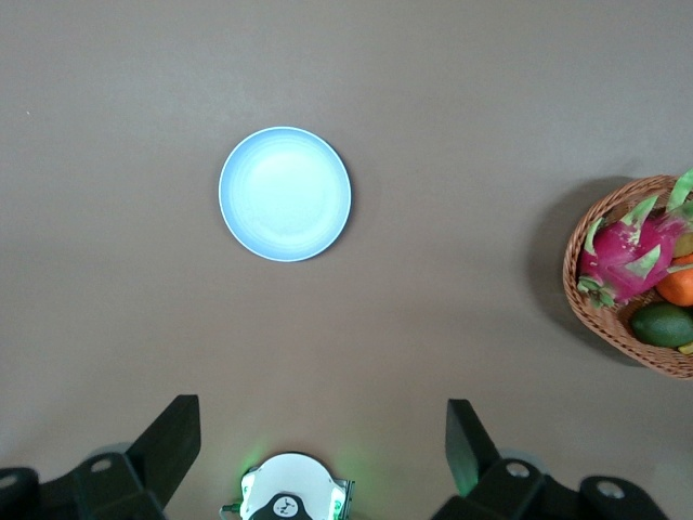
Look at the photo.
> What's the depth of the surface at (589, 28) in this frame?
The camera is 57.6 centimetres from the surface at (589, 28).
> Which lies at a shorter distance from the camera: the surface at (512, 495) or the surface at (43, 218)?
That's the surface at (512, 495).
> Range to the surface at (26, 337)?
I'd estimate 72.3 centimetres.
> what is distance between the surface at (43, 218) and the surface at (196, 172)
Estimated: 27.0 centimetres.
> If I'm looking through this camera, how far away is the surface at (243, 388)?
I'd say 72.4 centimetres.
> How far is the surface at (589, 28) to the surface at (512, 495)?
Close to 68.1 centimetres.
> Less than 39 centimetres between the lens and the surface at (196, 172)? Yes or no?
No.
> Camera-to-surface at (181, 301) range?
It's 69.6 centimetres away.
